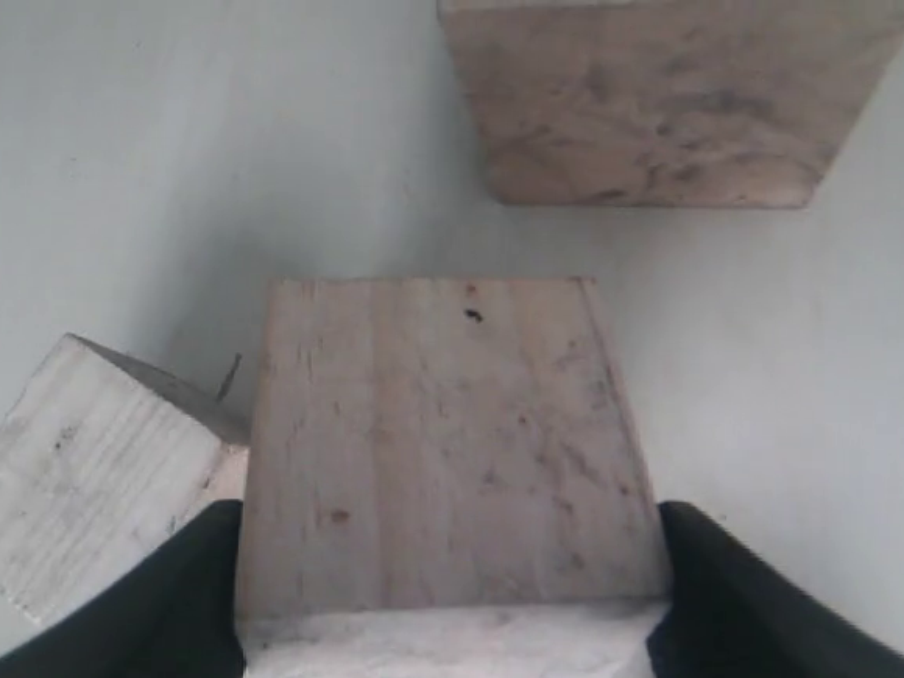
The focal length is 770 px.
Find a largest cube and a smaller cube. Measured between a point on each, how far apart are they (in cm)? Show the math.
Largest cube: at (669, 94), depth ≈ 15.1 cm
Smaller cube: at (84, 474), depth ≈ 16.1 cm
Offset in the image plane ≈ 14.1 cm
Depth offset = 16.1 - 15.1 = 1.0 cm
Total distance = sqrt(offset in the image plane^2 + depth offset^2) = sqrt(14.1^2 + 1.0^2) = 14.1 cm
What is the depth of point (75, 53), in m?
0.26
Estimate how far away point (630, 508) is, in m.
0.10
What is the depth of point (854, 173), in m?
0.19
